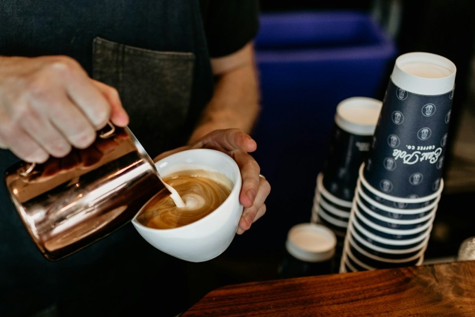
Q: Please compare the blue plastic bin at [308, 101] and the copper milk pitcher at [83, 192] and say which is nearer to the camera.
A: The copper milk pitcher.
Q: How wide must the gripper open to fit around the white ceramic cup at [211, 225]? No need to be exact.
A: About 10 cm.
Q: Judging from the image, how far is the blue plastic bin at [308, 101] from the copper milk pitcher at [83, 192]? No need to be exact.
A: About 78 cm.
